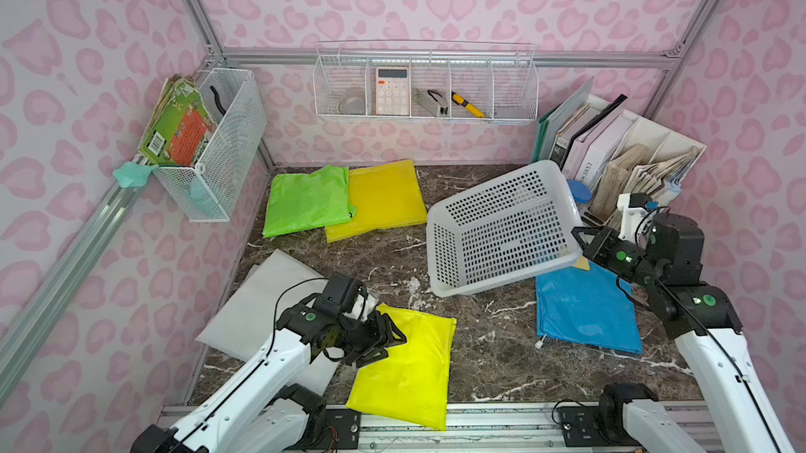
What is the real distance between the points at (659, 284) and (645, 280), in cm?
4.0
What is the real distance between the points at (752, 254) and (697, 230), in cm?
43.1
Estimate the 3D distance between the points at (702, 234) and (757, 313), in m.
0.456
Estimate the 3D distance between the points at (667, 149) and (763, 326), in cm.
44.1
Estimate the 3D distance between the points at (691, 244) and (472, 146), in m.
0.786
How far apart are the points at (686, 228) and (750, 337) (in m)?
0.502
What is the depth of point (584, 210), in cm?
110.3
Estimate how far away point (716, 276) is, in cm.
89.0
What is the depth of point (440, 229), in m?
0.966
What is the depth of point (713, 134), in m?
0.896
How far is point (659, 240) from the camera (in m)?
0.544
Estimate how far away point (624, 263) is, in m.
0.606
